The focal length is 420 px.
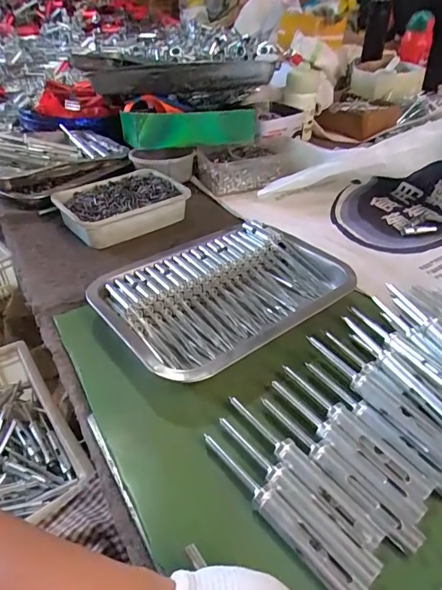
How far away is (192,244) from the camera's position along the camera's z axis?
20.09 inches

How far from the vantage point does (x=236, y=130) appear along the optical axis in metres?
0.756

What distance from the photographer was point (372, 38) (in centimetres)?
129.4

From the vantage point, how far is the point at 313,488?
0.295 meters

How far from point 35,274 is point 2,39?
1.095 meters

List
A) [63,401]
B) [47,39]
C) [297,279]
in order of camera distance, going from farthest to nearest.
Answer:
[47,39], [63,401], [297,279]

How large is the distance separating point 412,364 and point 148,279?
0.898 feet

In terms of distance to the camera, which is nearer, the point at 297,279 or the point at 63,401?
the point at 297,279

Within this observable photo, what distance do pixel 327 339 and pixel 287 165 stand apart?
0.383 meters

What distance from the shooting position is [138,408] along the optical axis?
355 millimetres

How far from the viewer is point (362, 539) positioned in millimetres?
271

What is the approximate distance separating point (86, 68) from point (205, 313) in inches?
22.86

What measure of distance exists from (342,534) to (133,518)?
0.141m

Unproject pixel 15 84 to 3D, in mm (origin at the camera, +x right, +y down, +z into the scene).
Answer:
(-544, -557, 1102)

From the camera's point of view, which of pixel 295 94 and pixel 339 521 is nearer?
pixel 339 521

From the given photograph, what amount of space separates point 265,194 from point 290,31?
0.796m

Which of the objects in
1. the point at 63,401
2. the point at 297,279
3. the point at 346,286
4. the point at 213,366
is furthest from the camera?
the point at 63,401

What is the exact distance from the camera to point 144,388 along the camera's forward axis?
0.368 metres

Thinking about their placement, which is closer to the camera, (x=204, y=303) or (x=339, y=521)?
(x=339, y=521)

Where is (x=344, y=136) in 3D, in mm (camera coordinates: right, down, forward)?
(274, -352, 927)

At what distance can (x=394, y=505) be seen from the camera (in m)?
0.285

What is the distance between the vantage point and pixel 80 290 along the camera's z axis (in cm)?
49.1

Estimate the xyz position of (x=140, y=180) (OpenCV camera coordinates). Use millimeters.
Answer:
(-126, -178, 647)
